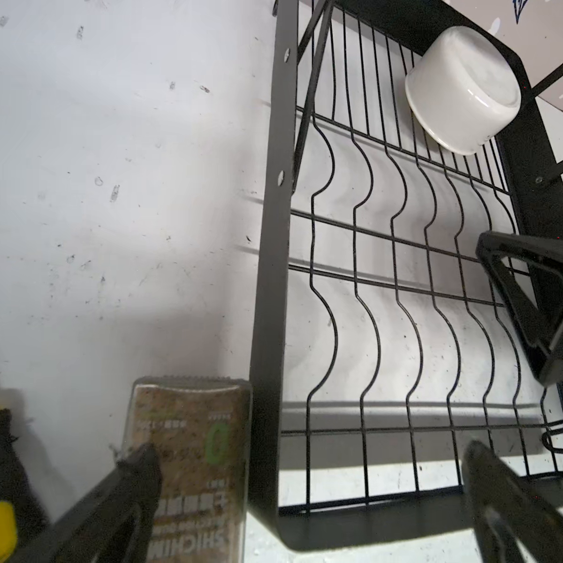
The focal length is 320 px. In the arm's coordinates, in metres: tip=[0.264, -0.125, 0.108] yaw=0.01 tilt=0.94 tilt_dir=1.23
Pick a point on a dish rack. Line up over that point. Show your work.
Dish rack: pixel (391, 372)
Where the gripper would land: (257, 446)
Error right in the picture ≈ 0.112 m
Error up in the picture ≈ 0.038 m
Picture right, in the arm's axes = (cos(yaw), sin(yaw)) = (cos(0.01), sin(0.01)) = (1.000, 0.010)
Picture up, in the arm's axes = (-sin(yaw), cos(yaw)) = (-0.010, 1.000)
Move = error right × picture right + error up × picture up = 0.112 × (1.000, 0.010) + 0.038 × (-0.010, 1.000) = (0.112, 0.039) m
Target = tip + move = (0.264, -0.125) + (0.112, 0.039) = (0.376, -0.086) m
Distance to move = √(0.112² + 0.039²) = 0.119 m
Lined up before the move (within 0.02 m)? 0.119 ≥ 0.02, so no
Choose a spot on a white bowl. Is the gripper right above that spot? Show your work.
White bowl: pixel (463, 92)
Where the gripper would land: (257, 446)
Error right in the picture ≈ 0.164 m
Error up in the picture ≈ 0.253 m
Picture right, in the arm's axes = (cos(yaw), sin(yaw)) = (cos(0.01), sin(0.01)) = (1.000, 0.010)
Picture up, in the arm's axes = (-sin(yaw), cos(yaw)) = (-0.010, 1.000)
Move = error right × picture right + error up × picture up = 0.164 × (1.000, 0.010) + 0.253 × (-0.010, 1.000) = (0.161, 0.255) m
Target = tip + move = (0.264, -0.125) + (0.161, 0.255) = (0.425, 0.130) m
Distance to move = √(0.161² + 0.255²) = 0.302 m
Lined up (within 0.02 m)? 0.302 ≥ 0.02, so no
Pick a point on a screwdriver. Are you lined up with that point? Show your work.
Screwdriver: pixel (0, 507)
Where the gripper would land: (257, 446)
Error right in the picture ≈ -0.090 m
Error up in the picture ≈ -0.018 m
Picture right, in the arm's axes = (cos(yaw), sin(yaw)) = (cos(0.01), sin(0.01)) = (1.000, 0.010)
Picture up, in the arm's axes = (-sin(yaw), cos(yaw)) = (-0.010, 1.000)
Move = error right × picture right + error up × picture up = -0.090 × (1.000, 0.010) + (-0.018) × (-0.010, 1.000) = (-0.090, -0.019) m
Target = tip + move = (0.264, -0.125) + (-0.090, -0.019) = (0.174, -0.144) m
Distance to move = √((-0.090)² + (-0.019)²) = 0.092 m
Lined up (within 0.02 m)? 0.092 ≥ 0.02, so no
